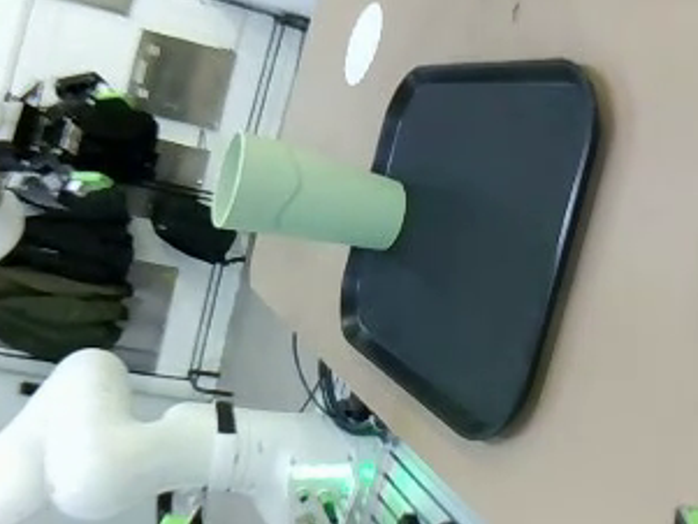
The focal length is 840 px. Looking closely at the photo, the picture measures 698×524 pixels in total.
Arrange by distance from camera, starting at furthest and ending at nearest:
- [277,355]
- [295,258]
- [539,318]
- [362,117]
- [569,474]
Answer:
[277,355] > [295,258] > [362,117] > [539,318] > [569,474]

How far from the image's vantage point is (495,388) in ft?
1.84

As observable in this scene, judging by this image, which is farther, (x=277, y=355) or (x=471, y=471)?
(x=277, y=355)

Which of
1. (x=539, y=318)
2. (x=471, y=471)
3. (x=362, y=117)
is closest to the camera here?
(x=539, y=318)

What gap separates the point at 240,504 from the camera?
156.09 inches

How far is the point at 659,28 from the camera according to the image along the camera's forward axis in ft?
1.54

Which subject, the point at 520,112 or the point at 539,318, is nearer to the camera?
the point at 539,318

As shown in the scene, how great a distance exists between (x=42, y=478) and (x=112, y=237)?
3277 millimetres

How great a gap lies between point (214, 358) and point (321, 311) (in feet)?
12.72

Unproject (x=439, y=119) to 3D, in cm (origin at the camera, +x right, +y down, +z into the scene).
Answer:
(7.7, -12.3, 71.7)

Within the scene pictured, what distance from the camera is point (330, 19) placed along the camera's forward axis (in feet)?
3.58

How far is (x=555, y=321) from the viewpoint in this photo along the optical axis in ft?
1.69

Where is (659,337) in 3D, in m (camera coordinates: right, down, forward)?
(0.164, 0.039, 0.424)

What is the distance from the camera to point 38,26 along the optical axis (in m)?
4.05

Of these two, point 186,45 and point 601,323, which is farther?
point 186,45

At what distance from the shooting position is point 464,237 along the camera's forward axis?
2.088 feet

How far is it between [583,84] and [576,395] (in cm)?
19.7

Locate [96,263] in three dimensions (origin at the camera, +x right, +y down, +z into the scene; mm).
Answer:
(-1261, -1, 4078)

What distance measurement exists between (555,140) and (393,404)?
0.27 m

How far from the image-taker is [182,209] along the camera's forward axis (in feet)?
14.04

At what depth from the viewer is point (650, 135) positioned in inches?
18.18

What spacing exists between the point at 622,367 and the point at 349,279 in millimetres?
404

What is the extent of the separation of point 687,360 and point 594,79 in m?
0.21
